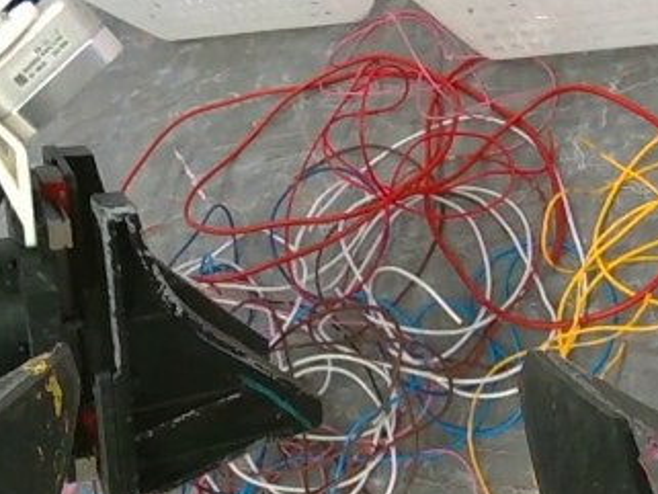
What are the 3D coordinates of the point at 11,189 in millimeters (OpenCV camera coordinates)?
(-91, -16, 227)

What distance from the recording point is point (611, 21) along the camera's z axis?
0.373 metres

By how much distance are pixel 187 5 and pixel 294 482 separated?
307mm

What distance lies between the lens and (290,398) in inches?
11.59

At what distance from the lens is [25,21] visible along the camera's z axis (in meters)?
0.231

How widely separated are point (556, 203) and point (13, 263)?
25.6 cm

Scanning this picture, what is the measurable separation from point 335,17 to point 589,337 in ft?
0.857

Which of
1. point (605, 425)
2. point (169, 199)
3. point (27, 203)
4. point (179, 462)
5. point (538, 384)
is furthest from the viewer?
point (169, 199)

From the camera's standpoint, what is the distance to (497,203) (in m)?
0.409

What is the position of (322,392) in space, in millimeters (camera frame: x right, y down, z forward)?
(-3, 74, 404)

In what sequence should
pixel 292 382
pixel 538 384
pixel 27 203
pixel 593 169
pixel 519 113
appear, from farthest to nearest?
pixel 519 113 → pixel 593 169 → pixel 292 382 → pixel 27 203 → pixel 538 384

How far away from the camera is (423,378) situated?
1.243ft

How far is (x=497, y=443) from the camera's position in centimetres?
35.2

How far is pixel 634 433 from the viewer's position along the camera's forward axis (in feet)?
0.335

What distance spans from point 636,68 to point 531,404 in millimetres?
312

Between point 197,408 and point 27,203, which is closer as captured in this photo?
point 27,203

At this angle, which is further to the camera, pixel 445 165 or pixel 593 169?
pixel 445 165

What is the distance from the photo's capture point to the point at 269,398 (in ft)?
0.948

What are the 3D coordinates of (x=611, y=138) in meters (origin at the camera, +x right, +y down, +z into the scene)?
(0.138, -0.053, 0.395)

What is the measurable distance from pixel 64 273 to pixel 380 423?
186mm

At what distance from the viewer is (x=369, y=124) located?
1.570 feet

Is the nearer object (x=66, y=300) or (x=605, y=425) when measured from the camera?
(x=605, y=425)

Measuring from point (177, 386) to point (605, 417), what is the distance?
0.180m
